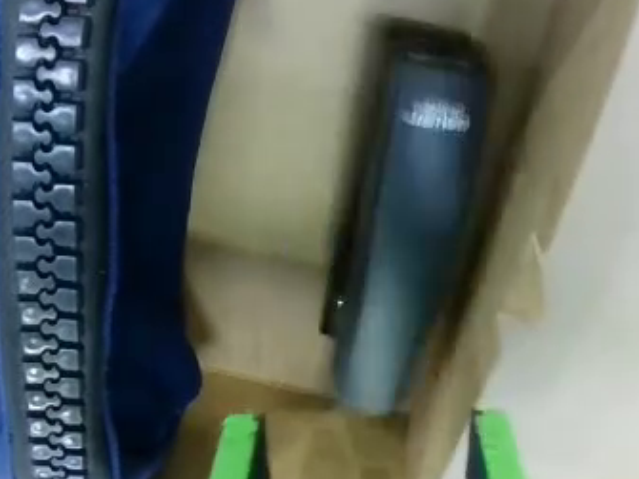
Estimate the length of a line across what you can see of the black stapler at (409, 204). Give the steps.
Physical size ≈ 12.7 cm
Opposite edges: (367, 410), (445, 29)
Apparent size = √((445 - 367)² + (410 - 29)²) = 389 px
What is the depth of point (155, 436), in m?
0.209
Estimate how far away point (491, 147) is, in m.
0.218
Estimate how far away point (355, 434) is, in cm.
26.5
